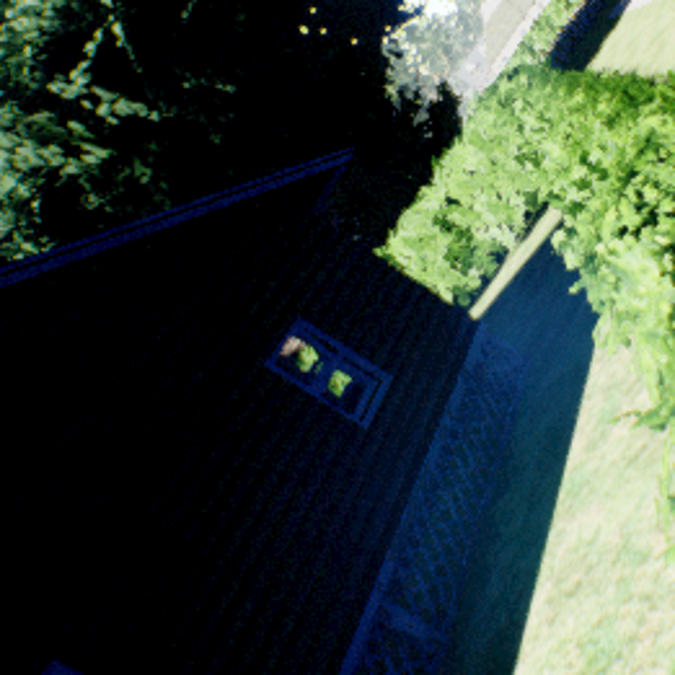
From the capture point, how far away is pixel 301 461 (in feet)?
35.7

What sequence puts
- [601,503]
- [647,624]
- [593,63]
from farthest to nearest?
[593,63]
[601,503]
[647,624]

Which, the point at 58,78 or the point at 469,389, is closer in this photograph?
the point at 469,389

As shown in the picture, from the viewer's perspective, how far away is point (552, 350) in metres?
12.9

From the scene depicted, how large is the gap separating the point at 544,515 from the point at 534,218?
13.8 metres

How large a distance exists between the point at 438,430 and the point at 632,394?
3.52 meters

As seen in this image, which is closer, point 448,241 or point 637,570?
point 637,570

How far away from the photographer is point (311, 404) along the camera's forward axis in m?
11.4

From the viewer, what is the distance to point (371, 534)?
10661mm

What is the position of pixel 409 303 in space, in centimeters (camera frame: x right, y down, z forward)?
(120, -56, 1328)

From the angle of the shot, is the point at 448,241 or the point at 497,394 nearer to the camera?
the point at 497,394

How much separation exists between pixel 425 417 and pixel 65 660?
16.8 ft

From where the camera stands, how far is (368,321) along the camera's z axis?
12687 mm

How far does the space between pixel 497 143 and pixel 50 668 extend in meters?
14.6

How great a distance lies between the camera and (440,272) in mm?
22057

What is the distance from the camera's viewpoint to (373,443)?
37.6ft

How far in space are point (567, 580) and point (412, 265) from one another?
48.3ft

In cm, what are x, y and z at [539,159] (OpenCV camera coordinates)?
(248, -219, 978)

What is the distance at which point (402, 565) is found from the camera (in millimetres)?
10704

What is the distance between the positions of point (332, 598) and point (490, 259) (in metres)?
12.9

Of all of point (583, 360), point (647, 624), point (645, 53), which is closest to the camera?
point (647, 624)

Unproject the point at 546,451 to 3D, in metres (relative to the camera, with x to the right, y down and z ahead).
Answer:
(2.69, 1.42, 10.58)

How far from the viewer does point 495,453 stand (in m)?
12.3
